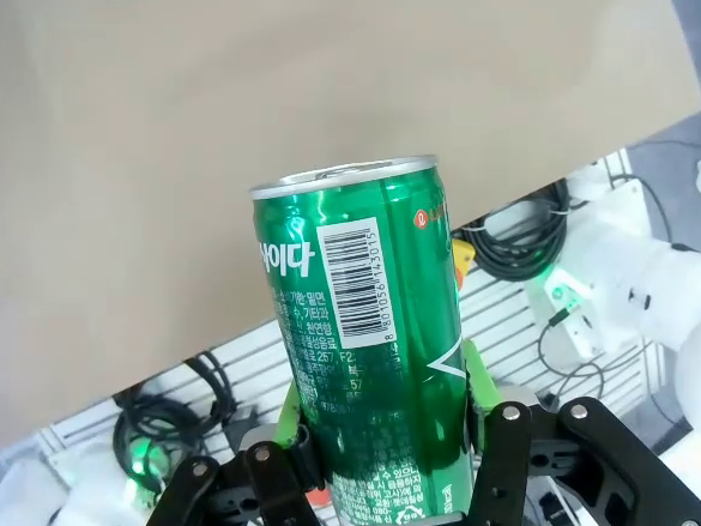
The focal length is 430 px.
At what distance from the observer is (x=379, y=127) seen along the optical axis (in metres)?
0.375

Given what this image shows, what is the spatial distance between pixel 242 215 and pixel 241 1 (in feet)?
0.643

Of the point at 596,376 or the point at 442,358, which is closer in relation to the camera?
the point at 442,358

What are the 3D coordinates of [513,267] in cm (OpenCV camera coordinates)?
(21.0, 0.6, 53.4)

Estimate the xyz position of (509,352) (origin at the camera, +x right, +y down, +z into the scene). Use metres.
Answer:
(0.235, 0.132, 0.603)

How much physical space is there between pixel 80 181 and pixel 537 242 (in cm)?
53.1

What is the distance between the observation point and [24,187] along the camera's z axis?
34.7 cm

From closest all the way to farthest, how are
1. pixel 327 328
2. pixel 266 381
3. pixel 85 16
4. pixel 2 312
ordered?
pixel 327 328 → pixel 85 16 → pixel 2 312 → pixel 266 381

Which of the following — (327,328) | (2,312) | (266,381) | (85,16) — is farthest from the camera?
(266,381)

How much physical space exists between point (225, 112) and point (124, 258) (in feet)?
0.554

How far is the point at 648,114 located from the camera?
1.292 feet

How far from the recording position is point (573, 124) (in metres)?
0.390

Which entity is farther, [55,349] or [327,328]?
[55,349]

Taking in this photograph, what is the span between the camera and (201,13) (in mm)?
329

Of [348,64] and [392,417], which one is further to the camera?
[348,64]

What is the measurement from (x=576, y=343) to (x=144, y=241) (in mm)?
574

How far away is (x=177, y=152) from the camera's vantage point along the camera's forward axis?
361 millimetres

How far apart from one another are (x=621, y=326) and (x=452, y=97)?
13.30 inches

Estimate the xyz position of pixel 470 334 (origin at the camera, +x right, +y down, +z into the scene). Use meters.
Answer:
(0.168, 0.101, 0.590)

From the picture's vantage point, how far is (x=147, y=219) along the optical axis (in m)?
0.374

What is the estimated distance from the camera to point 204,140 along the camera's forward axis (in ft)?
1.186

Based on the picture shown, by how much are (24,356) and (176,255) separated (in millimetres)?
240

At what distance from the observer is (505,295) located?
0.578 metres
